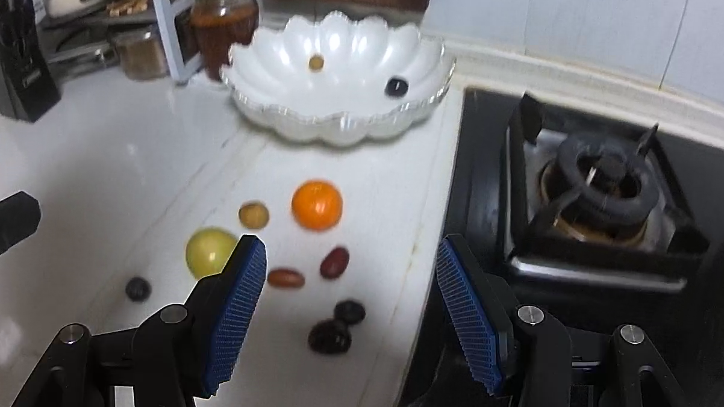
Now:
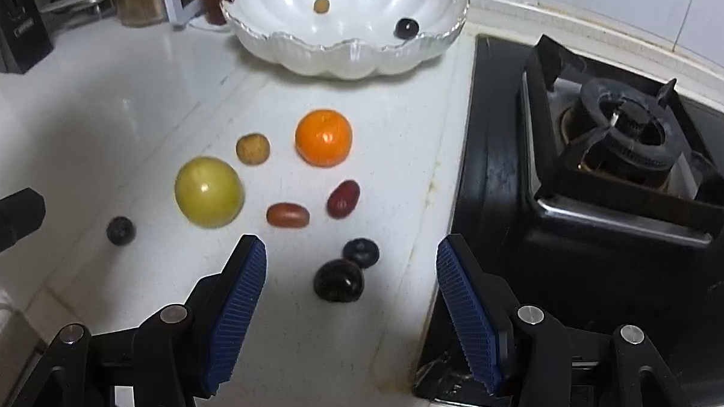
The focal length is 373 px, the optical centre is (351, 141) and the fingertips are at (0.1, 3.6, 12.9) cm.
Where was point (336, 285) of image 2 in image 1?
[327, 341]
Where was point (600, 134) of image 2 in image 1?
[573, 195]
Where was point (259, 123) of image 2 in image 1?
[259, 187]
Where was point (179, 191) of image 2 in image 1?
[190, 257]
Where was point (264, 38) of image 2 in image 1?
[260, 110]
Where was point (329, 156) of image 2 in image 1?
[322, 223]
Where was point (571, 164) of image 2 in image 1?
[542, 227]
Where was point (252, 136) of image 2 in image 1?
[252, 205]
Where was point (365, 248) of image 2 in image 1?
[353, 310]
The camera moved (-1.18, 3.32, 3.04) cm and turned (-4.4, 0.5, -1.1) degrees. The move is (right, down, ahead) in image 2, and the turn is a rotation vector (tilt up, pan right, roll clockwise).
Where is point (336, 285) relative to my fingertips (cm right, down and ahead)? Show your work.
Match in image 1: (327, 341)
Lens distortion: too large to triangulate
Estimated depth ≈ 19.8 cm
Right of the camera ≈ -0.8 cm
Down from the camera ≈ 8.1 cm
From the fingertips = (right, down, depth) − fingertips = (-0.8, 8.1, 19.8) − (0.1, 3.6, 12.9) = (-0.9, 4.5, 6.9) cm
Between the fingers? no
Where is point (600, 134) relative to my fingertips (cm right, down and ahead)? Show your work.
Match in image 1: (573, 195)
Lens distortion: too large to triangulate
Estimated depth ≈ 23.8 cm
Right of the camera ≈ 19.0 cm
Down from the camera ≈ -0.5 cm
From the fingertips = (right, down, depth) − fingertips = (19.0, -0.5, 23.8) − (0.1, 3.6, 12.9) = (18.9, -4.1, 10.9) cm
Between the fingers? no
